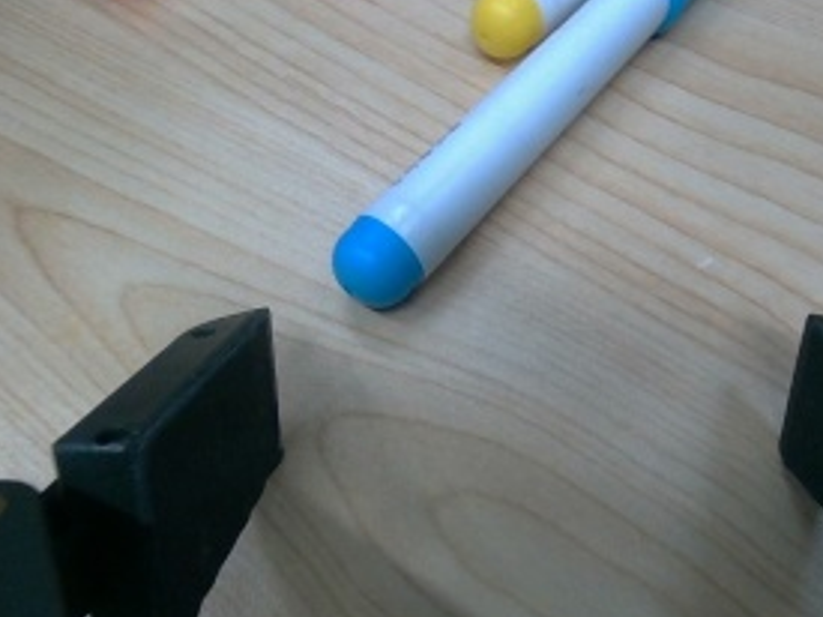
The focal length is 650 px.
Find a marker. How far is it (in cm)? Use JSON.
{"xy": [408, 232], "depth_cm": 10.5}
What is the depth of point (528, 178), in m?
0.127
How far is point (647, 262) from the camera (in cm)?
11.8
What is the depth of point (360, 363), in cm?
10.9
